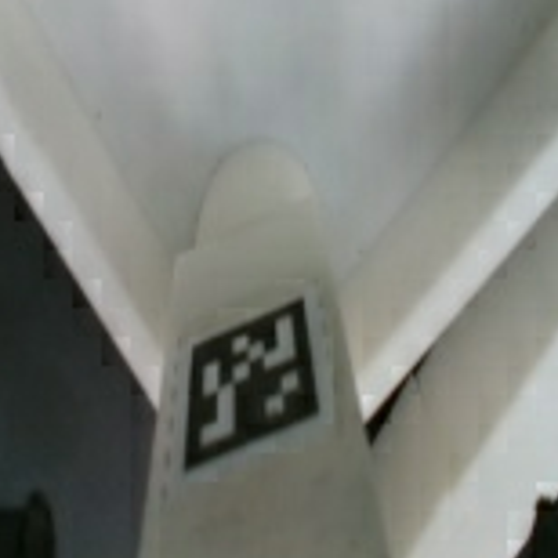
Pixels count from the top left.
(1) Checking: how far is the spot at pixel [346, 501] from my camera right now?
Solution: Somewhere near 2.8 in.
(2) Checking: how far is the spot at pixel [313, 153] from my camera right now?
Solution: Somewhere near 5.7 in.
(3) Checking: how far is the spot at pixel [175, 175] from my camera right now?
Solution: Somewhere near 5.6 in.
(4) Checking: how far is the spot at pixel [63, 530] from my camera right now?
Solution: Somewhere near 6.6 in.
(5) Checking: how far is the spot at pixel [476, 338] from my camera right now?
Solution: Somewhere near 5.8 in.
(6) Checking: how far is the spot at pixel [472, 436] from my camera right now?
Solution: Somewhere near 5.6 in.
